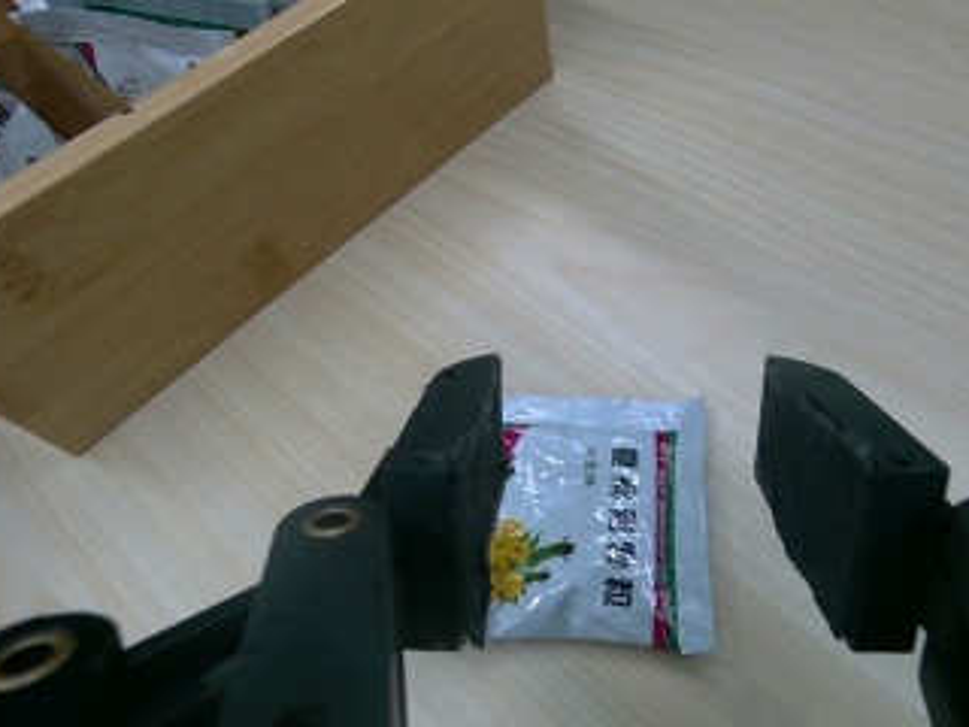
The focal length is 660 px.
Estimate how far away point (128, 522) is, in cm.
19.3
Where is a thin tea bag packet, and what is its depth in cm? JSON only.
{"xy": [601, 546], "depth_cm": 16.5}
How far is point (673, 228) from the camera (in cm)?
23.4
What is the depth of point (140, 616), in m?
0.18
